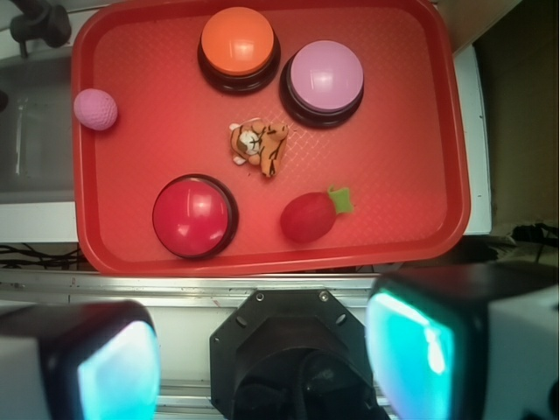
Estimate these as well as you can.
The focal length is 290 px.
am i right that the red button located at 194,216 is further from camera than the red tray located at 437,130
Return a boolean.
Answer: False
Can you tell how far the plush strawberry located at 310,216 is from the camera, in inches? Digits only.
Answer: 10.4
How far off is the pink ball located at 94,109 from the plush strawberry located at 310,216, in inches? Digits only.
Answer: 9.1
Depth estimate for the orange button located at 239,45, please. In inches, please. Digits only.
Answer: 10.9
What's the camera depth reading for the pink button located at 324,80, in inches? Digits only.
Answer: 10.8
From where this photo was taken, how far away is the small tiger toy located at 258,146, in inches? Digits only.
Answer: 10.8
